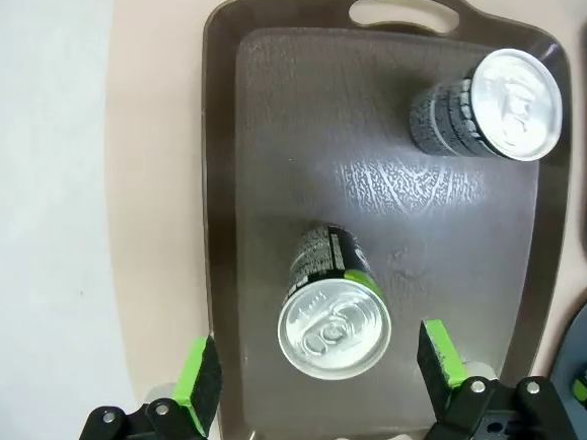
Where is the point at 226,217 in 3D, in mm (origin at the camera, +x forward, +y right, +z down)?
(265, -49, -2)

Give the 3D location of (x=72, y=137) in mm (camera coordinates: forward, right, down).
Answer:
(267, -186, -71)

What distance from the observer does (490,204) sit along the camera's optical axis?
0.872 ft

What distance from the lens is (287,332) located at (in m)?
0.163

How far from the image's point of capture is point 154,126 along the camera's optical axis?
26.4cm

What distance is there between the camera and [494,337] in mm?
289

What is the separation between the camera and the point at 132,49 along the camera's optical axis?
0.827 ft

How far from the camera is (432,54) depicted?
0.802 feet

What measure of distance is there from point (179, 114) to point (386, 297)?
0.705 ft

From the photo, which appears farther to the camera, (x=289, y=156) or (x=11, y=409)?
(x=11, y=409)

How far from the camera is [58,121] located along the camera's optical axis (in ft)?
0.866

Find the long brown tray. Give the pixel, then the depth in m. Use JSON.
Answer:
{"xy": [270, 181], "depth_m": 0.267}

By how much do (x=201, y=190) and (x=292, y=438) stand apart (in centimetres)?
24.8

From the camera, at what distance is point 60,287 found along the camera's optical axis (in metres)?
0.295

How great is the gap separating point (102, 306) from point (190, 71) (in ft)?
0.711

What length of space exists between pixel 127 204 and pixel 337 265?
18.8 centimetres

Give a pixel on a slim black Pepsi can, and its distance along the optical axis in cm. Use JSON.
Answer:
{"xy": [332, 328], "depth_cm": 16.2}

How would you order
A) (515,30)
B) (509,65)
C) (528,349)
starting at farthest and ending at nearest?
(528,349), (515,30), (509,65)

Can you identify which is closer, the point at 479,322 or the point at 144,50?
the point at 144,50
